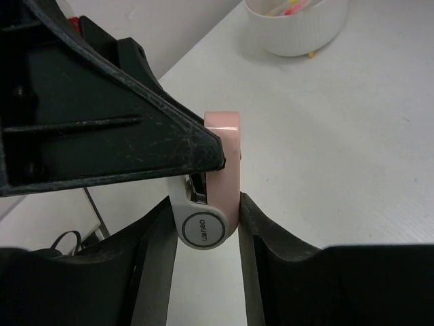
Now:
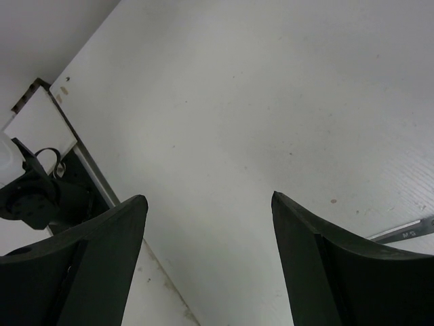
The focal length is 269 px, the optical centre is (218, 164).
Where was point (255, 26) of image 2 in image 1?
[287, 132]
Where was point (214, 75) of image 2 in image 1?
[246, 176]
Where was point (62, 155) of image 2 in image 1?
[83, 238]
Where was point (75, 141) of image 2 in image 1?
[98, 224]
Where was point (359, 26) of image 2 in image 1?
[392, 148]
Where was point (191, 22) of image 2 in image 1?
hidden
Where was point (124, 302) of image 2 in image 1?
on the gripper
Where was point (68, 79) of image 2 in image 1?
hidden
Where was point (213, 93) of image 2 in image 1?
hidden
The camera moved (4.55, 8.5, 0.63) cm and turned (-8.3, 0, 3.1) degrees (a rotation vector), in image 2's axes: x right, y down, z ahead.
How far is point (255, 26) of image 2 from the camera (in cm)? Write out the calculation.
Match in image 1: (287, 132)
Lens distortion: small
With the camera's turn undone = (287, 132) rotated by (8.3, 0, -3.1) degrees = (286, 88)
Shift in y = 88 - 26 = 62 px
Pixels from centre = 88 - 164 = -76 px
Depth = (focal length * move down - pixels from centre * move ahead) / shift = (269 * 8.5 - (-76) * 0.63) / 62 = (2286.5 - (-47.88)) / 62 = 2334.38 / 62 = 37.7 cm
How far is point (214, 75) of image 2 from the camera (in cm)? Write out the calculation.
Match in image 1: (246, 176)
Lens distortion: small
With the camera's turn undone = (246, 176) rotated by (8.3, 0, -3.1) degrees = (246, 135)
Shift in y = 135 - 75 = 60 px
Pixels from centre = 135 - 164 = -29 px
Depth = (focal length * move down - pixels from centre * move ahead) / shift = (269 * 8.5 - (-29) * 0.63) / 60 = (2286.5 - (-18.27)) / 60 = 2304.77 / 60 = 38.4 cm
